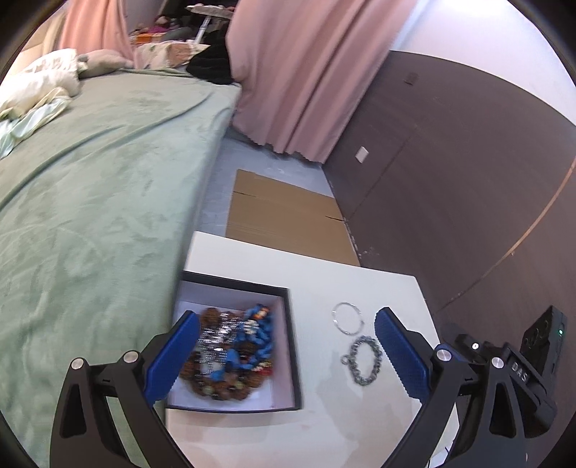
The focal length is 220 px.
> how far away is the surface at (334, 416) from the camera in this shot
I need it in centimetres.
19.0 cm.
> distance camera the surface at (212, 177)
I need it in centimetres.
111.0 cm.
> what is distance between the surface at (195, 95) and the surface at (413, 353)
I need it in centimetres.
97.5 cm.
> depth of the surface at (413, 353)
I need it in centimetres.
6.8 cm.
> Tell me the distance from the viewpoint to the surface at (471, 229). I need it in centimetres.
56.6 cm.
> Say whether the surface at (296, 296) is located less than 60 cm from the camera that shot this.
Yes.
